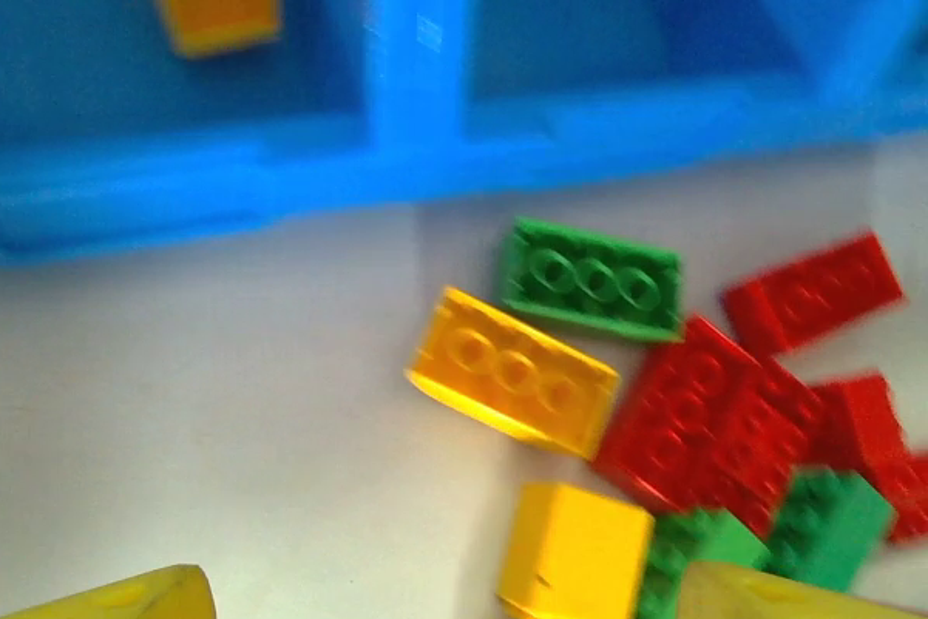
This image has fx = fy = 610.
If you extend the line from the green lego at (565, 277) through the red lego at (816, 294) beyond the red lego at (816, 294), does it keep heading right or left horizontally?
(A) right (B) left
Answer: A
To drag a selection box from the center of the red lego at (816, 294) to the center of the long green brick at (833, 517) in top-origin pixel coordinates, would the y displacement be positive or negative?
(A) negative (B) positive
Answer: B
